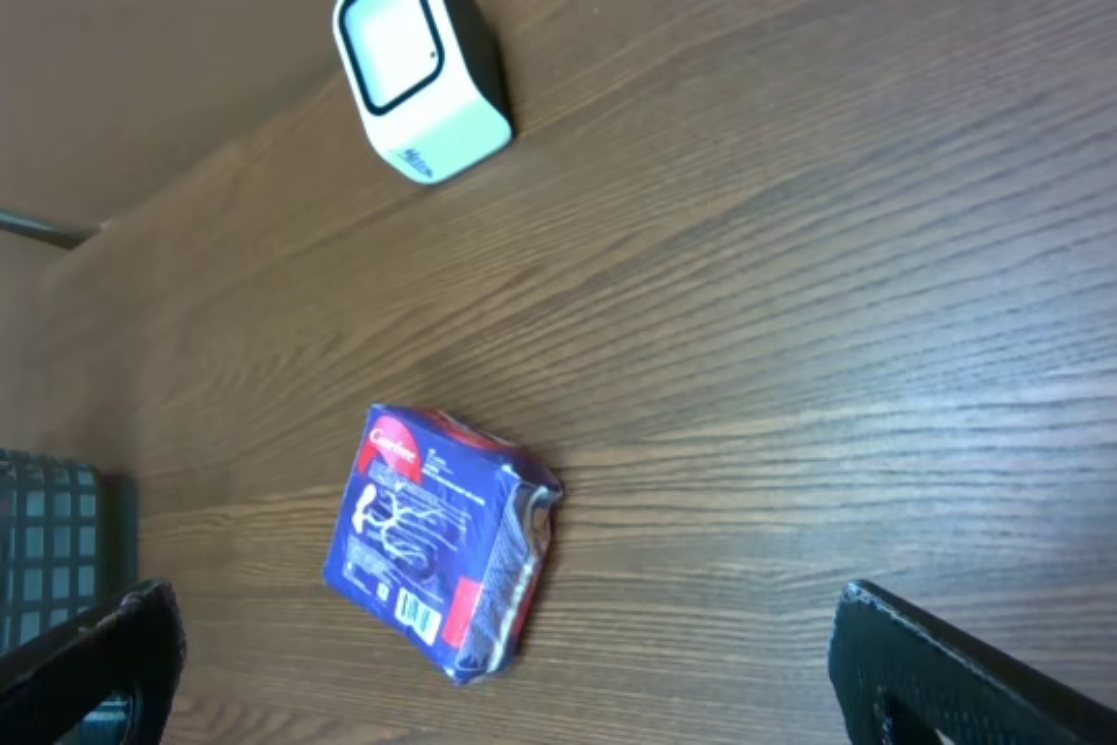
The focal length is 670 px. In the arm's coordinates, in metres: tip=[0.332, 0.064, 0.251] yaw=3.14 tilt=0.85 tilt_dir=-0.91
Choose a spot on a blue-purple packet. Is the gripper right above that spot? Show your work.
Blue-purple packet: at (441, 530)
Going straight down, the gripper lands at: (833, 541)
Offset right in the picture ≈ -0.185 m
Offset up in the picture ≈ 0.002 m
Picture right, in the arm's axes = (cos(yaw), sin(yaw)) = (cos(3.14), sin(3.14)) = (-1.000, 0.002)
Picture up, in the arm's axes = (-sin(yaw), cos(yaw)) = (-0.002, -1.000)
Move = offset right · picture right + offset up · picture up = -0.185 · (-1.000, 0.002) + 0.002 · (-0.002, -1.000) = (0.185, -0.002) m
New position = tip + move = (0.332, 0.064) + (0.185, -0.002) = (0.517, 0.062) m
Length of the move = √(0.185² + (-0.002)²) = 0.185 m
Lined up (within 0.02 m)? 0.185 ≥ 0.02, so no
